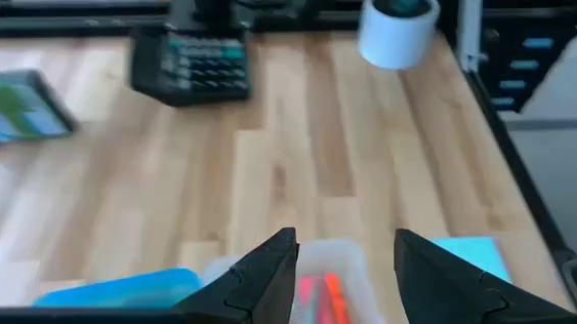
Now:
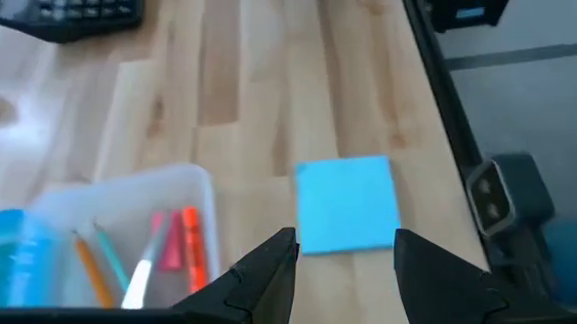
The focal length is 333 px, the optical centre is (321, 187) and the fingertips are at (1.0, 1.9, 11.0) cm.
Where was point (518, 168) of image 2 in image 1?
out of view
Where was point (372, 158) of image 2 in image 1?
[480, 238]
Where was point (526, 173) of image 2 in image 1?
out of view
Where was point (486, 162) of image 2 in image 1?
out of view
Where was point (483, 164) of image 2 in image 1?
out of view
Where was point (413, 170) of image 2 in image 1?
[513, 250]
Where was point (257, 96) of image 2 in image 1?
[370, 175]
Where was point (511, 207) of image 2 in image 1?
out of view
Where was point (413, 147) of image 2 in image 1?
[510, 230]
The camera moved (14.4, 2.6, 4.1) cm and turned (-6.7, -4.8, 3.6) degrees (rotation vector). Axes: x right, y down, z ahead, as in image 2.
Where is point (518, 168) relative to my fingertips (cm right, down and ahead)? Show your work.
Match in image 1: out of view, so can't triangulate
Depth ~ 20.5 cm
Right of the camera ~ 12.3 cm
Down from the camera ~ -1.2 cm
Offset = (right, down, depth) - fingertips = (12.3, -1.2, 20.5) - (1.0, 1.9, 11.0) = (11.3, -3.1, 9.5) cm
Between the fingers? no
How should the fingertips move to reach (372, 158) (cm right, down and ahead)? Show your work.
Match in image 1: (480, 238)
Lens distortion: small
Without the rotation = (480, 238) rotated by (6.7, 4.8, -3.6) degrees = (516, 189)
Disparity in x = 516 - 372 = 144 px
Pixels from centre = 516 - 321 = 195 px
Depth = (focal length * move right - pixels from centre * move ahead) / disparity = (333 * 14.4 - 195 * 4.1) / 144 = (4795.2 - 799.5) / 144 = 3995.7 / 144 = 27.7 cm
Right of the camera = (x - centre x) * depth / focal length = (372 - 321) * 27.7 / 333 = 4.2 cm
Down from the camera = (y - centre y) * depth / focal length = (158 - 187) * 27.7 / 333 = -2.4 cm
Offset = (right, down, depth) - fingertips = (4.2, -2.4, 27.7) - (1.0, 1.9, 11.0) = (3.2, -4.3, 16.7) cm
Between the fingers? no
